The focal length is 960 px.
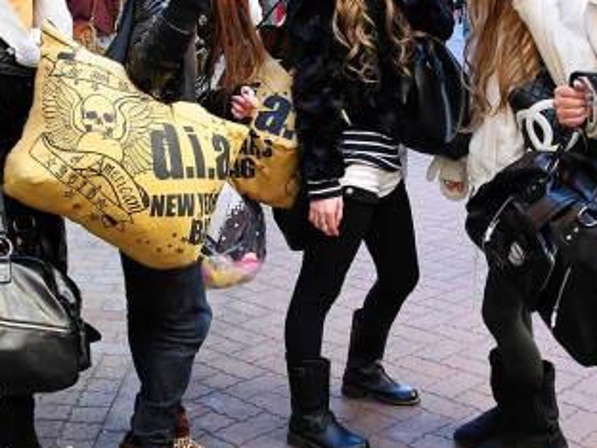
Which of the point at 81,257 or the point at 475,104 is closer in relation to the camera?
the point at 475,104

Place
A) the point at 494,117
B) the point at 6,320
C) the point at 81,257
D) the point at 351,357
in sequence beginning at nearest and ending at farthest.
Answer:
the point at 6,320 < the point at 494,117 < the point at 351,357 < the point at 81,257

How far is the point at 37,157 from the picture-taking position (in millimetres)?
2428

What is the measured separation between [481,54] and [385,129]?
1.29 feet

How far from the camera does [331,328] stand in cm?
474

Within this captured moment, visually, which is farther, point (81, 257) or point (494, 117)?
point (81, 257)

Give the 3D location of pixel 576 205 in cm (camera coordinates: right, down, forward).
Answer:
(72, -5, 245)

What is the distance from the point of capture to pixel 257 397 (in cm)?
395

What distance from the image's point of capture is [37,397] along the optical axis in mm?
3817

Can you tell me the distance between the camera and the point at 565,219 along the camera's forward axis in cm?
244

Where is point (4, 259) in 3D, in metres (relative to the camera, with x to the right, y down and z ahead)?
(-0.75, 0.09, 2.54)

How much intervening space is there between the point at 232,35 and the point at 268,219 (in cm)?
429

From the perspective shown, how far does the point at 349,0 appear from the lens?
2940 millimetres

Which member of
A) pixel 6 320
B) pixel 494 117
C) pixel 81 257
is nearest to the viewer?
pixel 6 320

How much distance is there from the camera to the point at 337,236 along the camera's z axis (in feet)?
10.5

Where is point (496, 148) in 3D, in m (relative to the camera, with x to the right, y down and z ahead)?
(0.62, -0.24, 2.96)

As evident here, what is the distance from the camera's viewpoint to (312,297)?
3313 millimetres

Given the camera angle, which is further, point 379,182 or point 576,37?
point 379,182

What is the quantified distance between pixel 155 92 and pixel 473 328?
2572 millimetres

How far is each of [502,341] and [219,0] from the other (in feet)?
4.71

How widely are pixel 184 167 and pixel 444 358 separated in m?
2.15

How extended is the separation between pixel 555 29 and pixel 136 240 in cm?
134

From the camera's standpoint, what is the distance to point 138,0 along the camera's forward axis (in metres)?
2.82
